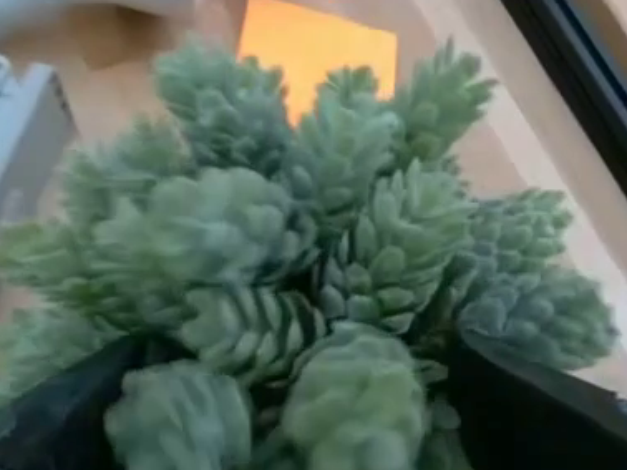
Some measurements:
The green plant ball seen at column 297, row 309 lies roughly 16 millimeters from the fingertips.
